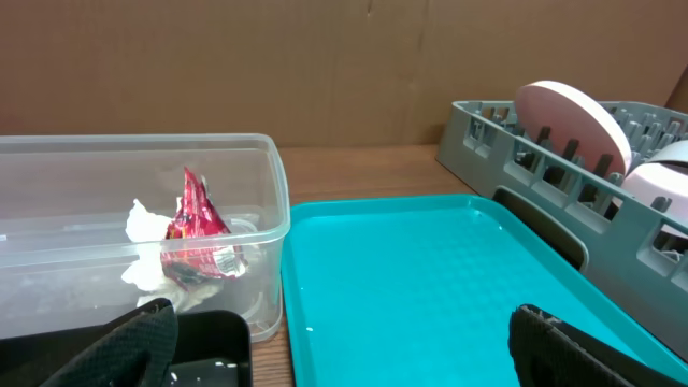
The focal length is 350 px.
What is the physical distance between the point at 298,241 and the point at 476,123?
0.338m

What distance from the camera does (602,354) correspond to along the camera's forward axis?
0.065m

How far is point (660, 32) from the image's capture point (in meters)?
0.701

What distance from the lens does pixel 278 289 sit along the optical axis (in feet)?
0.874

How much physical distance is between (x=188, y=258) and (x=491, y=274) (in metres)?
0.296

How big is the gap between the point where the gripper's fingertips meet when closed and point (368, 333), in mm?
212

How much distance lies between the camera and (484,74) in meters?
0.644

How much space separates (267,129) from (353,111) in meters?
0.152

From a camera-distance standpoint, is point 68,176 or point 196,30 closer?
point 68,176

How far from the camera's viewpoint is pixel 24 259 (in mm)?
191

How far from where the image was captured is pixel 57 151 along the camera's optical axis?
1.065 feet

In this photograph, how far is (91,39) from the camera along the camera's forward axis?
0.465 metres

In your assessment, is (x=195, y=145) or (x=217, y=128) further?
(x=217, y=128)

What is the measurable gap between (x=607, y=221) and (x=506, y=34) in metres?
0.404

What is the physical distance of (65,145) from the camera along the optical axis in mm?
324

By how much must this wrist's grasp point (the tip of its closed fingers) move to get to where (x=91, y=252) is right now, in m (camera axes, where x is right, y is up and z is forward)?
(-0.145, 0.001, 0.103)

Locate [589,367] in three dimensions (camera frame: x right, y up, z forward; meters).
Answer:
(0.047, -0.033, 0.066)

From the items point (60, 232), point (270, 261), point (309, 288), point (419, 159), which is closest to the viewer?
point (270, 261)

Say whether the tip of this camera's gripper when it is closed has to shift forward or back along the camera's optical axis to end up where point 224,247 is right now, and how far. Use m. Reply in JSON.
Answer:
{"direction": "forward", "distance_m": 0.121}

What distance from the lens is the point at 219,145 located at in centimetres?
35.9

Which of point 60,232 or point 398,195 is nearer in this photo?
point 60,232

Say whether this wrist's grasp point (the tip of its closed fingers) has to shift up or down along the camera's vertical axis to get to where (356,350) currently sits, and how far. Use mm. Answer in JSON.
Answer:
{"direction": "down", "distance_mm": 90}

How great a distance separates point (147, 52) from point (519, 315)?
56.3cm

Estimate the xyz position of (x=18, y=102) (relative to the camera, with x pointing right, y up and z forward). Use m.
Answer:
(-0.458, 0.130, 0.485)

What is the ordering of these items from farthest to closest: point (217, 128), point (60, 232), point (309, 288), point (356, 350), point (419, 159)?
point (419, 159), point (217, 128), point (60, 232), point (309, 288), point (356, 350)

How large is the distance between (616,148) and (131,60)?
640 millimetres

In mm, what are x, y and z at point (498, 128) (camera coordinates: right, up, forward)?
(217, 94, 494)
